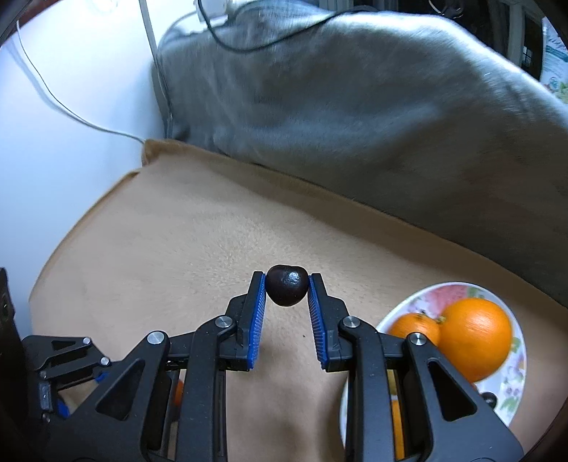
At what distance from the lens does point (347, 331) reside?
73mm

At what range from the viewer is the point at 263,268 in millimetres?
206

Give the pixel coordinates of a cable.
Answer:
(103, 129)

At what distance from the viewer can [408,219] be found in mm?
187

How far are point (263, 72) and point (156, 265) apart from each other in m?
0.227

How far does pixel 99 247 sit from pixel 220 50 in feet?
0.995

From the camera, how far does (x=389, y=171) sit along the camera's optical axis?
0.525 feet

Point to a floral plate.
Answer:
[514,389]

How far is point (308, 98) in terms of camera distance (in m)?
0.165

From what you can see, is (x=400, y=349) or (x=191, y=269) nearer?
(x=400, y=349)

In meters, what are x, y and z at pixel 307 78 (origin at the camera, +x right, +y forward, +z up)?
(0.020, 0.152, 0.126)

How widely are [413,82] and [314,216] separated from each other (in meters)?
0.161

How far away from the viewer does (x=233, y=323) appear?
0.078m

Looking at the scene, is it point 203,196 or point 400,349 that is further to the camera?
point 203,196

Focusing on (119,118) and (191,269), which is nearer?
(191,269)

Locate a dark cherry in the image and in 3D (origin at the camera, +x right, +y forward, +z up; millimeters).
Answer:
(285, 289), at (1, 112, -30)

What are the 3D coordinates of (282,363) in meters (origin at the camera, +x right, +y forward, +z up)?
(-0.001, 0.153, -0.104)

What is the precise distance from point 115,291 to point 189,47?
0.322 m

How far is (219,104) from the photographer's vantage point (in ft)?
0.779

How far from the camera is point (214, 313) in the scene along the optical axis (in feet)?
0.602
